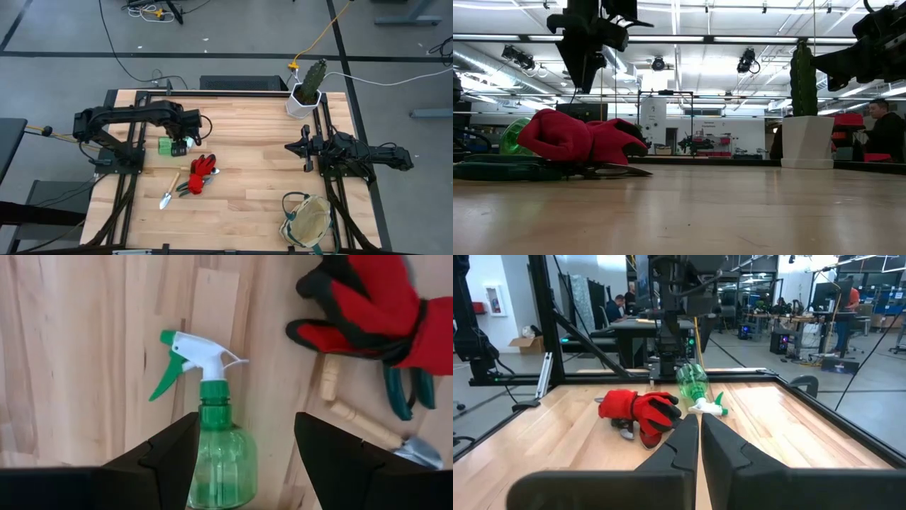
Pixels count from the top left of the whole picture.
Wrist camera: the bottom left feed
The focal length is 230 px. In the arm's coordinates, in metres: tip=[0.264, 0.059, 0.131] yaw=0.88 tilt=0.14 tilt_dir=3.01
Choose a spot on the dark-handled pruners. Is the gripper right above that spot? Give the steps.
Dark-handled pruners: at (395, 390)
Going straight down, the gripper lands at: (248, 371)
Error right in the picture ≈ 0.153 m
Error up in the picture ≈ -0.017 m
Picture right, in the arm's axes = (cos(yaw), sin(yaw)) = (cos(0.88), sin(0.88)) = (0.637, 0.771)
Picture up, in the arm's axes = (-sin(yaw), cos(yaw)) = (-0.771, 0.637)
Move = error right · picture right + error up · picture up = 0.153 · (0.637, 0.771) + (-0.017) · (-0.771, 0.637) = (0.111, 0.107) m
Target = tip + move = (0.264, 0.059) + (0.111, 0.107) = (0.375, 0.166) m
Length of the move = √(0.111² + 0.107²) = 0.154 m
Lined up (within 0.02 m)? 0.154 ≥ 0.02, so no
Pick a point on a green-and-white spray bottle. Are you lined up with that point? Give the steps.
Green-and-white spray bottle: at (211, 431)
Going straight down, the gripper lands at: (248, 371)
Error right in the picture ≈ -0.033 m
Error up in the picture ≈ -0.049 m
Picture right, in the arm's axes = (cos(yaw), sin(yaw)) = (cos(0.88), sin(0.88)) = (0.637, 0.771)
Picture up, in the arm's axes = (-sin(yaw), cos(yaw)) = (-0.771, 0.637)
Move = error right · picture right + error up · picture up = -0.033 · (0.637, 0.771) + (-0.049) · (-0.771, 0.637) = (0.017, -0.057) m
Target = tip + move = (0.264, 0.059) + (0.017, -0.057) = (0.281, 0.002) m
Length of the move = √(0.017² + (-0.057)²) = 0.059 m
Lined up (within 0.02 m)? 0.059 ≥ 0.02, so no
